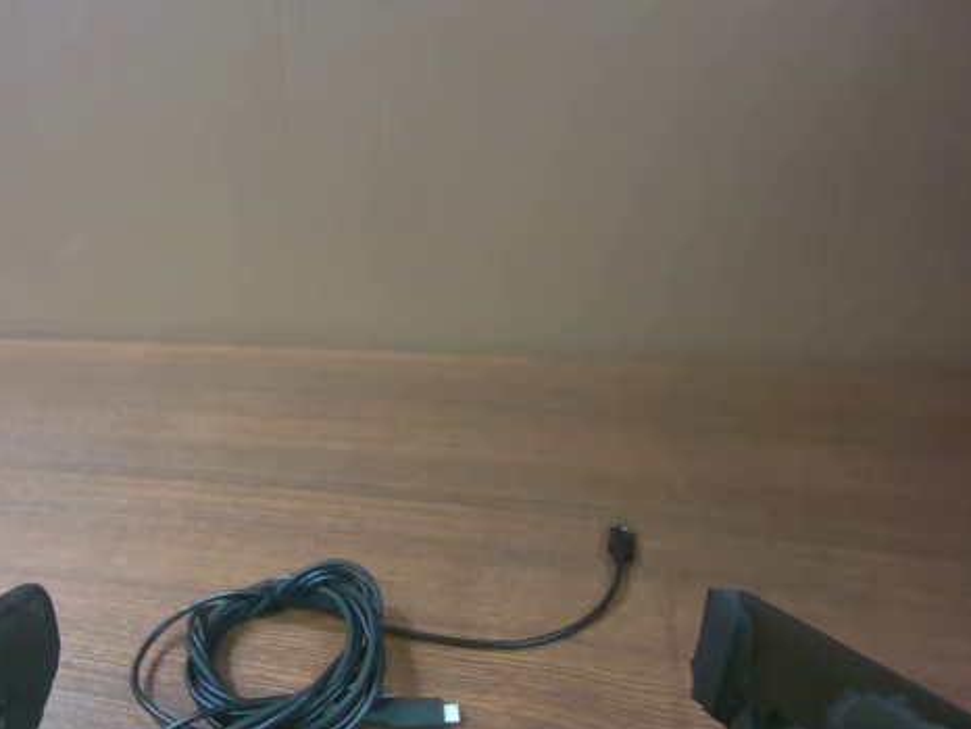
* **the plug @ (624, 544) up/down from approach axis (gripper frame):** Down: 172 millimetres.
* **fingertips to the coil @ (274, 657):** Left: 55 millimetres / down: 185 millimetres / forward: 164 millimetres.
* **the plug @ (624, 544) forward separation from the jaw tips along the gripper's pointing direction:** 233 millimetres.
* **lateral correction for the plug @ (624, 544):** Right.
